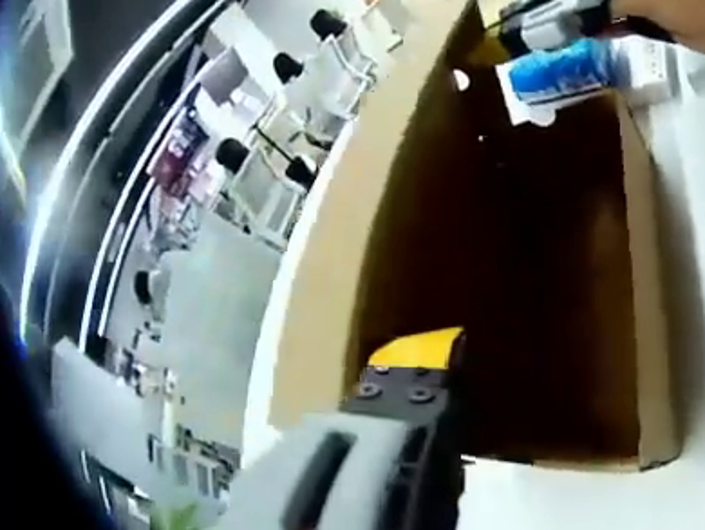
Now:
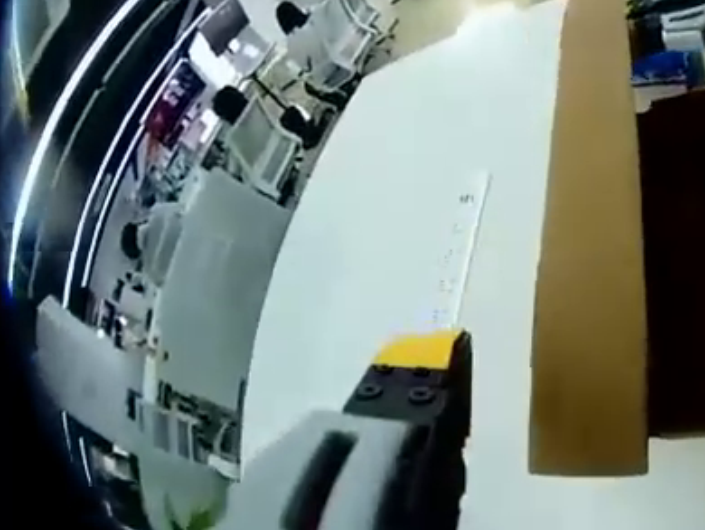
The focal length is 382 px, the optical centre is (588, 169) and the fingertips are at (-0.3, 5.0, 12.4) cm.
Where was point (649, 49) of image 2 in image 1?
[518, 52]
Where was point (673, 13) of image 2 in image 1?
[535, 10]
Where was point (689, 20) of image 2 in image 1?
[547, 13]
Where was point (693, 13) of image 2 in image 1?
[552, 5]
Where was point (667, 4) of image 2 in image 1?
[535, 3]
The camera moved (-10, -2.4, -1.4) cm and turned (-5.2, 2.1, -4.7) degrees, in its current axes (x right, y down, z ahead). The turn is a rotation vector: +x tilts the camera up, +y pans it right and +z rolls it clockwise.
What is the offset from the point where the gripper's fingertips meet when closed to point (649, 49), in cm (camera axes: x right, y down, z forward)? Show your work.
Same point in image 1: (518, 52)
Lens distortion: small
Without the rotation = (518, 52) rotated by (5.2, -2.1, 4.7) degrees = (513, 6)
Disparity in x = 513 - 649 = -136 px
Pixels from centre = 513 - 588 = -75 px
Depth = (focal length * move right - pixels from centre * move ahead) / disparity = (382 * (-10) - (-75) * (-1.4)) / (-136) = (-3820 - 105) / (-136) = -3925 / (-136) = 28.9 cm
Right of the camera ≈ 4.9 cm
Down from the camera ≈ -9.4 cm
From the fingertips = (right, down, depth) - fingertips = (4.9, -9.4, 28.9) - (-0.3, 5.0, 12.4) = (5.2, -14.4, 16.5) cm
Between the fingers? no
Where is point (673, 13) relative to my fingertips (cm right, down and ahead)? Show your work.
Same point in image 1: (535, 10)
Lens distortion: small
Without the rotation = (535, 10) rotated by (5.2, -2.1, 4.7) degrees = (533, -38)
Disparity in x = 533 - 673 = -140 px
Pixels from centre = 533 - 588 = -55 px
Depth = (focal length * move right - pixels from centre * move ahead) / disparity = (382 * (-10) - (-55) * (-1.4)) / (-140) = (-3820 - 77) / (-140) = -3897 / (-140) = 27.8 cm
Right of the camera ≈ 6.7 cm
Down from the camera ≈ -12.3 cm
From the fingertips = (right, down, depth) - fingertips = (6.7, -12.3, 27.8) - (-0.3, 5.0, 12.4) = (7.0, -17.3, 15.4) cm
Between the fingers? no
